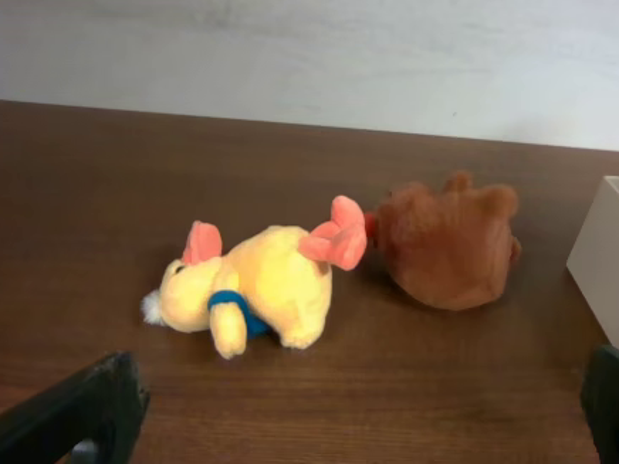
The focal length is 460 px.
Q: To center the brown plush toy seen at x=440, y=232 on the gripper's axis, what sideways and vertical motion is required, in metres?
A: right 0.051 m / down 0.086 m
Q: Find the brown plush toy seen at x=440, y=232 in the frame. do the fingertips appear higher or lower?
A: lower
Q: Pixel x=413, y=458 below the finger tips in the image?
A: yes
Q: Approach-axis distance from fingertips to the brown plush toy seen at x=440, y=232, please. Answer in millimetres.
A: 217 mm
